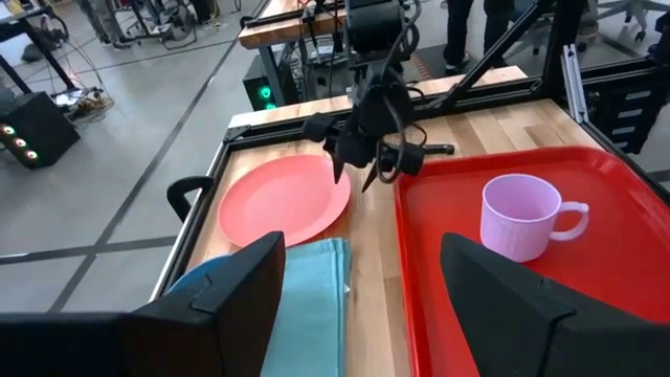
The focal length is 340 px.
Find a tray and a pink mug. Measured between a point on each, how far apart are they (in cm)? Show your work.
Tray: at (610, 265), depth ≈ 42.8 cm
Pink mug: at (521, 203), depth ≈ 48.6 cm
Offset across the image ≈ 11.3 cm
Depth offset = 48.6 - 42.8 = 5.8 cm
Total distance = √(offset across the image² + depth offset²) = √(11.3² + 5.8²) = 12.7 cm
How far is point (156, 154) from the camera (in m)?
2.707
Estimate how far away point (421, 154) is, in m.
0.499
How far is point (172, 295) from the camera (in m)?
0.066
